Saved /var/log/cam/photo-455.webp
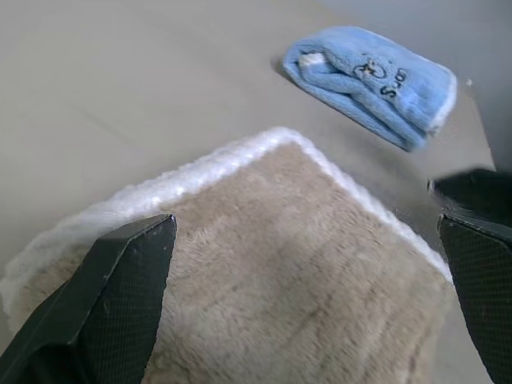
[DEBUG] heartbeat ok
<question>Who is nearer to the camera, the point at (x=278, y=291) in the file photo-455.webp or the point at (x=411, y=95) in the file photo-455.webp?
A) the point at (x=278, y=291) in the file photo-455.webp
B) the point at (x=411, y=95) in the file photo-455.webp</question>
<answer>A</answer>
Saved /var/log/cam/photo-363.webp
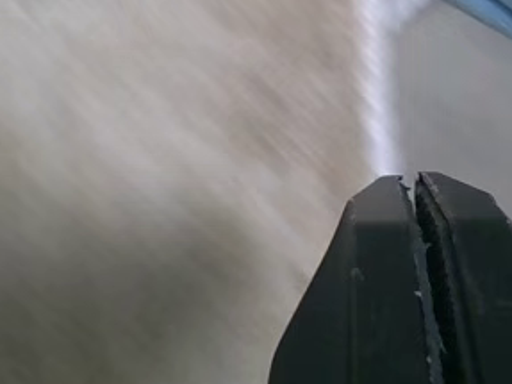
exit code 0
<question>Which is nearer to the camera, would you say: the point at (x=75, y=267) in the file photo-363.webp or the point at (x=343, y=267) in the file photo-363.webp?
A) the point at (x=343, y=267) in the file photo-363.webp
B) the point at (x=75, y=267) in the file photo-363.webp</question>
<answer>A</answer>
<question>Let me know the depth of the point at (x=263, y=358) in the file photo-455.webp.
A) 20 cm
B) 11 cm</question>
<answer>B</answer>
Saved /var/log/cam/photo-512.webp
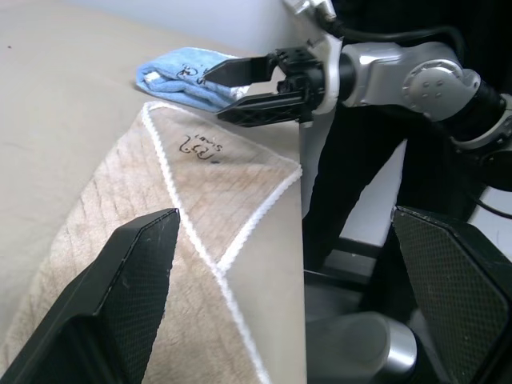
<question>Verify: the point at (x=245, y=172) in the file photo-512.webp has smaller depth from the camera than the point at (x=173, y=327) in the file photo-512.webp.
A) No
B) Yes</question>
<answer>A</answer>
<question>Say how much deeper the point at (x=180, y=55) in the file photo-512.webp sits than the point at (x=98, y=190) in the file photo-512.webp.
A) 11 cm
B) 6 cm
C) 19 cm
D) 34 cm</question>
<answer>C</answer>
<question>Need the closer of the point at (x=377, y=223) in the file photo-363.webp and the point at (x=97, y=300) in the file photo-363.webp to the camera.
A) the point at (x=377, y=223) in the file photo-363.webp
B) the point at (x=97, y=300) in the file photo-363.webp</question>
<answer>A</answer>
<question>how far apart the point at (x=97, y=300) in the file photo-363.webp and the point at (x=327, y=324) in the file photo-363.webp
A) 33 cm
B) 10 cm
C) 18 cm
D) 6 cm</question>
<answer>B</answer>
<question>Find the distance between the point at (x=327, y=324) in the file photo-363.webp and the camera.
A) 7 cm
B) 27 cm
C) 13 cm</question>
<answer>A</answer>
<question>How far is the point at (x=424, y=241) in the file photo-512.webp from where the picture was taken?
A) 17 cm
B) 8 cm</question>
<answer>B</answer>
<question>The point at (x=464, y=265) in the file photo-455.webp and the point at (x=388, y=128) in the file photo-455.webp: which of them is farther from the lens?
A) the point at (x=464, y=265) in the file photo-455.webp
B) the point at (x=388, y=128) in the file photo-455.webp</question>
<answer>B</answer>
